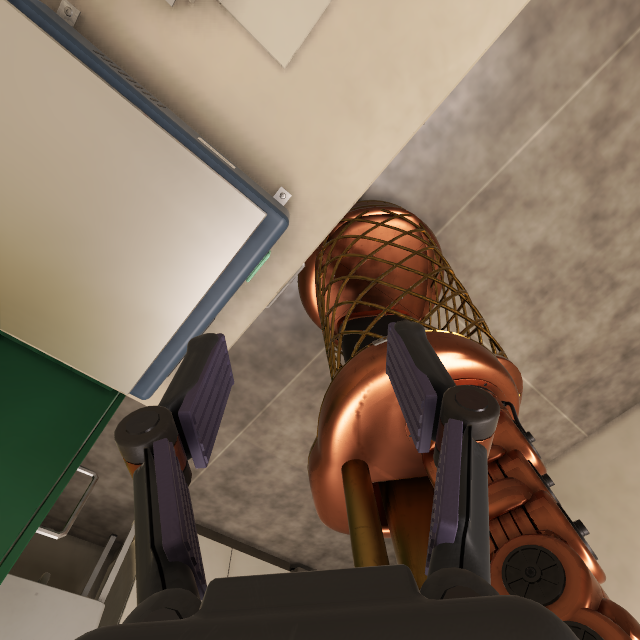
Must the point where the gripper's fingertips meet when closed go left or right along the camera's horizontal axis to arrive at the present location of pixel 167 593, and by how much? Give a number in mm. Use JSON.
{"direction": "left", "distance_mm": 22}

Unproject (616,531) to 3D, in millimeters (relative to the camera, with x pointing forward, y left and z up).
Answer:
(1698, -1427, -1018)

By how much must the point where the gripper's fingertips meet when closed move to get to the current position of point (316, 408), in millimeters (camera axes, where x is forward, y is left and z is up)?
(1682, 14, -437)

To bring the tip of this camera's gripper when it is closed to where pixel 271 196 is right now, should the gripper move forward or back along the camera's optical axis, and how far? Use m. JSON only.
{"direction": "forward", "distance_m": 0.324}

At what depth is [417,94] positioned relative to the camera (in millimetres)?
433

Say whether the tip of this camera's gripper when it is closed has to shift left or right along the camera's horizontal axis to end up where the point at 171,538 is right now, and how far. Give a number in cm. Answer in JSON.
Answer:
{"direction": "left", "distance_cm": 2.5}

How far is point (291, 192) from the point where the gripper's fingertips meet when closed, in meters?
0.39

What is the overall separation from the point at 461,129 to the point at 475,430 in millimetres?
1446

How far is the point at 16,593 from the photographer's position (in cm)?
142.3

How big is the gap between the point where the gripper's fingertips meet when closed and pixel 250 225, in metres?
0.32

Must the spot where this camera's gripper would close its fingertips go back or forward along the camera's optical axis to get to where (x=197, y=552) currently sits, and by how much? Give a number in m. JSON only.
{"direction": "back", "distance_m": 0.054}

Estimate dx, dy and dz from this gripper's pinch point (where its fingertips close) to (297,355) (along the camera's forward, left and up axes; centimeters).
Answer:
(152.7, 10.2, -14.9)

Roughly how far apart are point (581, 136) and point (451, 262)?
0.62 meters

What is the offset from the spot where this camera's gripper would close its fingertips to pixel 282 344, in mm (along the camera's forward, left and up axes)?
(1495, 169, -95)

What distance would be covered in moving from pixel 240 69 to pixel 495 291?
145.8 cm

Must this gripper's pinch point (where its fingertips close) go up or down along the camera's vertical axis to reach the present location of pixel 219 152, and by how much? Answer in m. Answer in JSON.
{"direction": "up", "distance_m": 0.224}

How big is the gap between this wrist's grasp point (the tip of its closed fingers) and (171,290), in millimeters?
368

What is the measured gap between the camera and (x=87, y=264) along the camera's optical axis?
0.43 metres

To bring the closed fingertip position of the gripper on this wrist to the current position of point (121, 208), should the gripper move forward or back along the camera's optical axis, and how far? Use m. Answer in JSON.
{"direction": "forward", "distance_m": 0.265}

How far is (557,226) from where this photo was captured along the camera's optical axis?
4.747 ft
